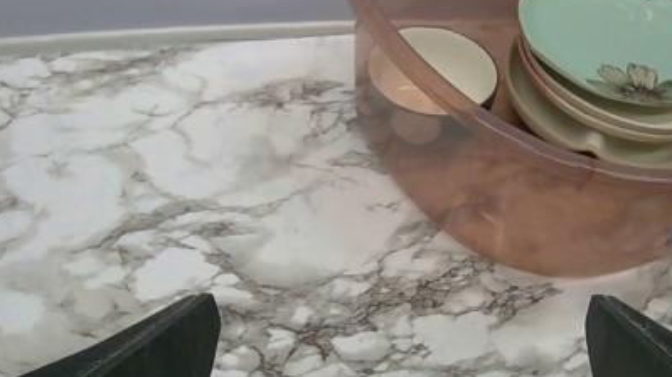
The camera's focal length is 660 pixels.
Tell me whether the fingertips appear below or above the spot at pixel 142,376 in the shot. Above.
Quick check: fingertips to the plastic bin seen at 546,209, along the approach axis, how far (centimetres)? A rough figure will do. Approximately 21 centimetres.
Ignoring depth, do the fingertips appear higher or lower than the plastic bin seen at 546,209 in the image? Lower.
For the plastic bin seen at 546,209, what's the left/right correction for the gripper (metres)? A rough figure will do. Right 0.08 metres.
